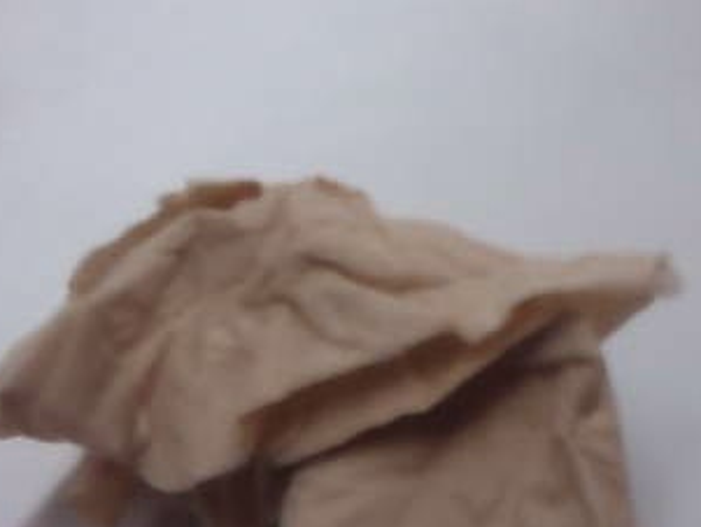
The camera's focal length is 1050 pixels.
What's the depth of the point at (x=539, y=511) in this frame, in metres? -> 0.105 metres
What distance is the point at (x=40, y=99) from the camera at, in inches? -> 6.0 inches
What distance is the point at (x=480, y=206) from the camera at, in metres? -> 0.160 metres
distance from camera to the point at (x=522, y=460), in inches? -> 4.2 inches
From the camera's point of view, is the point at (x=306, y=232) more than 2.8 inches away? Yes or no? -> yes
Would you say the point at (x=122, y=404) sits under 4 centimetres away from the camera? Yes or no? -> no
